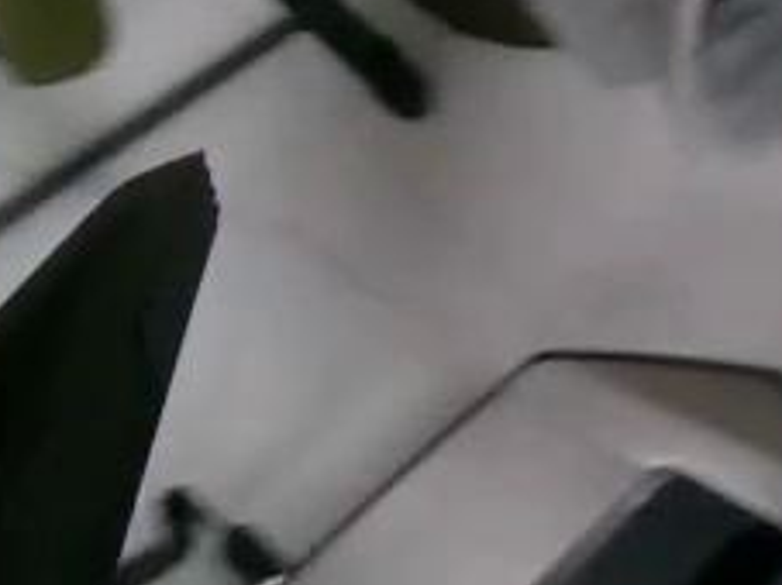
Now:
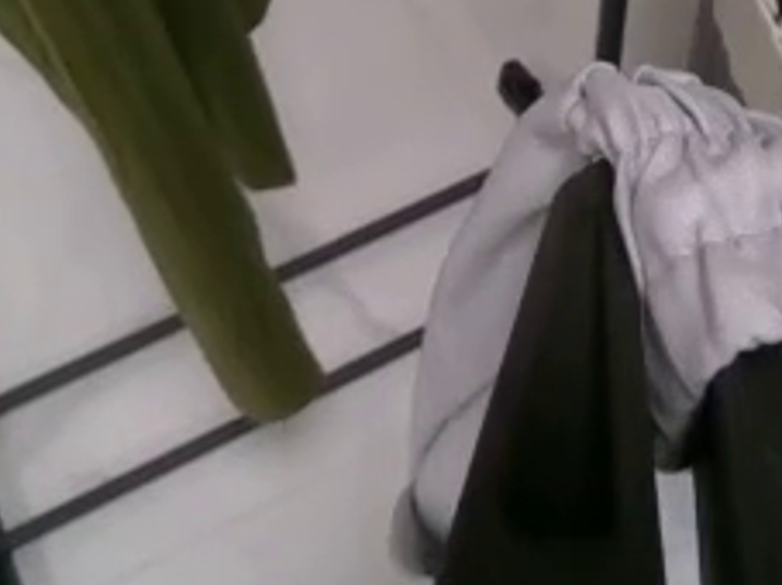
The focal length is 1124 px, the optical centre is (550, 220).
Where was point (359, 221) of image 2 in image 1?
out of view
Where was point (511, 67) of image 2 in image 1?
out of view
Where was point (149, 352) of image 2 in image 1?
out of view
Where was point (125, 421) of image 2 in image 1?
out of view
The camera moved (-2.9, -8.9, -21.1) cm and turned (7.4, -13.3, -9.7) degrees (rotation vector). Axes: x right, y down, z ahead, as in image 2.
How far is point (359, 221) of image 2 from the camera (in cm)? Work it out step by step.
In image 1: out of view, so can't triangulate
Estimated depth ~ 126.4 cm
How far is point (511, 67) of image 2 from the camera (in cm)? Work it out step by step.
In image 1: out of view, so can't triangulate
Estimated depth ~ 134.1 cm
